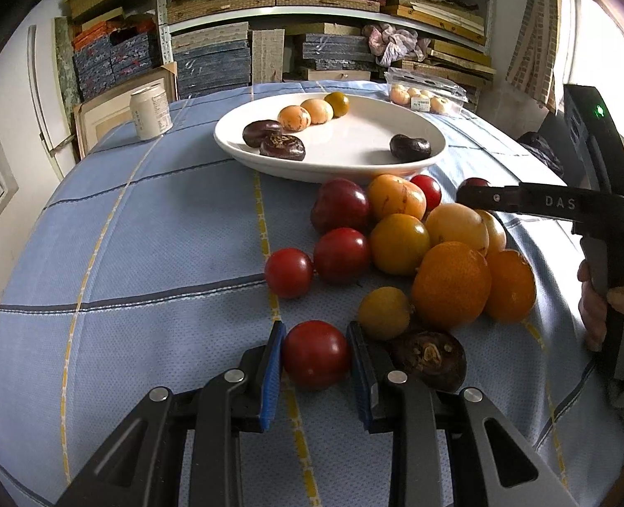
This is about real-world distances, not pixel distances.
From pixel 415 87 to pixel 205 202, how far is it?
519mm

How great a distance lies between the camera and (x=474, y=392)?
60 mm

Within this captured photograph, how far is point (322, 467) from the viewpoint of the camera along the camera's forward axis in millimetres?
83

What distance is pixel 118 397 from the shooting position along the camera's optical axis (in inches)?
3.70

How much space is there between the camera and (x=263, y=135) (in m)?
0.225

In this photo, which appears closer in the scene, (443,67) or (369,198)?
(369,198)

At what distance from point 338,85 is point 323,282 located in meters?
0.551

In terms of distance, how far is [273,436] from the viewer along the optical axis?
0.304 ft

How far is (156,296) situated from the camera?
5.54 inches

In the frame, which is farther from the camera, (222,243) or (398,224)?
(222,243)

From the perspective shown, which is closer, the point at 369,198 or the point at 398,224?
the point at 398,224

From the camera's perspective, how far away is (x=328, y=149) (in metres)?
0.252

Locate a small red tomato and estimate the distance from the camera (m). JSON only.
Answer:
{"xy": [315, 354], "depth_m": 0.095}

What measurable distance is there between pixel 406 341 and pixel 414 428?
57 millimetres

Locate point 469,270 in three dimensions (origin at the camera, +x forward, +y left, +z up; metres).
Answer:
(0.101, -0.073, -0.007)

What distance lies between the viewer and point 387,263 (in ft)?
0.453

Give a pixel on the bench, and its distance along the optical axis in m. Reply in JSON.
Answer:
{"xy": [150, 238], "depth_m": 0.174}

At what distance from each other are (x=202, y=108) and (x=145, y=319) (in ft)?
1.491

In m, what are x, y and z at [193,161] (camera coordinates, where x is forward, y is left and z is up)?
(0.256, 0.136, 0.107)
